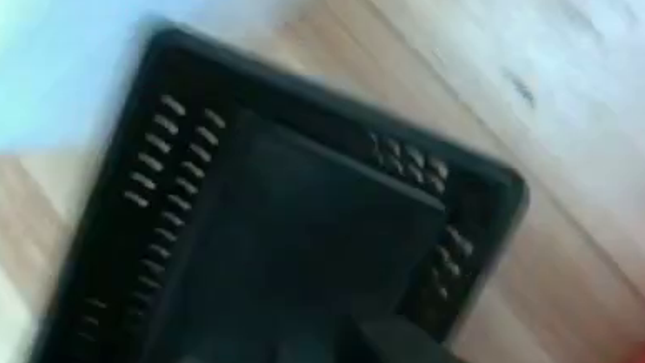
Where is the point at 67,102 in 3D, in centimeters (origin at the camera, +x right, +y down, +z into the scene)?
(-12.4, -3.9, 25.1)

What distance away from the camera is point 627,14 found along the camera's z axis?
0.192 meters

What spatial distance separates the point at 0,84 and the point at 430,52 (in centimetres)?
21.3

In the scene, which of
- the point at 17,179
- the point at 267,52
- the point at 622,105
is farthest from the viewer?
the point at 17,179

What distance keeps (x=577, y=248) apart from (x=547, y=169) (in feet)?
0.094

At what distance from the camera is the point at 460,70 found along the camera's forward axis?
0.205 metres

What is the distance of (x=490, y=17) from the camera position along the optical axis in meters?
0.203

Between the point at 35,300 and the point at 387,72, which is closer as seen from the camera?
the point at 387,72

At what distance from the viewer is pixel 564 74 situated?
0.644 feet

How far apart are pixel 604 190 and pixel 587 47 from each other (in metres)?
0.048

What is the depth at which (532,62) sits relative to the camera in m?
0.199

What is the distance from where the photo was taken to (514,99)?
0.656ft

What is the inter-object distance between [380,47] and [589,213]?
0.093m

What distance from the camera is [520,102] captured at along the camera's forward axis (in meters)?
0.199

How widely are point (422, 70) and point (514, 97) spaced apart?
3.3 cm

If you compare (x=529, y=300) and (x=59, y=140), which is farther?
(x=59, y=140)

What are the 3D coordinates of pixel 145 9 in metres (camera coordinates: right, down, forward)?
(-0.080, -0.078, 0.241)

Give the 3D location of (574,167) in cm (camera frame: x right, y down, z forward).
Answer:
(8.3, -0.4, 19.4)

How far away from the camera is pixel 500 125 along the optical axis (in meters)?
0.201

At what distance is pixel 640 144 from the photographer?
190 mm

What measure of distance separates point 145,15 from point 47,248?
0.403 ft

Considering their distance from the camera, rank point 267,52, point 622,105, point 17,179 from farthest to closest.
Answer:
point 17,179, point 267,52, point 622,105

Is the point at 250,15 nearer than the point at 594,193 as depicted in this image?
No
